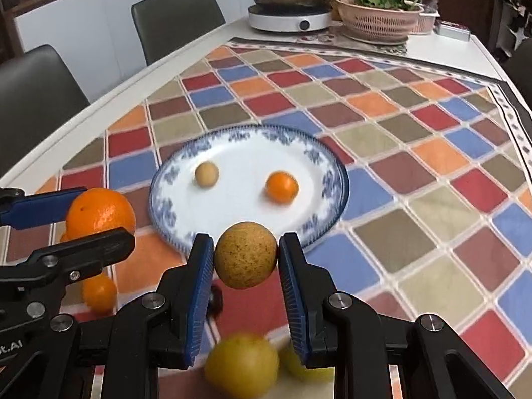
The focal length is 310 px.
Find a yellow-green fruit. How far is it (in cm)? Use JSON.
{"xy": [242, 365], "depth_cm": 15.8}
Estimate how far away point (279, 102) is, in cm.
49.2
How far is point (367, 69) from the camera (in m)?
0.58
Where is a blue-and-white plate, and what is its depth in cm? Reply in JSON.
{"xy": [247, 152], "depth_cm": 38.9}
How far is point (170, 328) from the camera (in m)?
0.07
